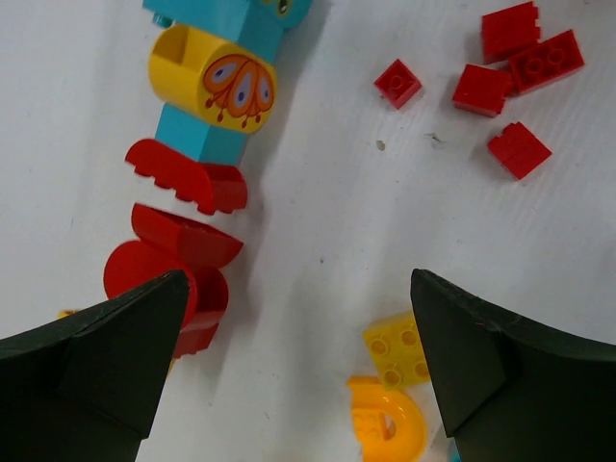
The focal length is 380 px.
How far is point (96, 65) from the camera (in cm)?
27.0
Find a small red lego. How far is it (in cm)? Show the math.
Location: (398, 86)
Edge pixels: (385, 71), (410, 97)
Apparent span = √((410 − 385)² + (97 − 71)²) = 36 px
Real span ≈ 1.7 cm
Distance from the camera = focal length × real span ÷ apparent span = 380 × 1.7 ÷ 36 = 17.9 cm
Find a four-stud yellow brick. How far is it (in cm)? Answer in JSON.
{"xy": [392, 337], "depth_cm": 18.2}
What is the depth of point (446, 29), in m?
0.175
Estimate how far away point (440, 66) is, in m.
0.178
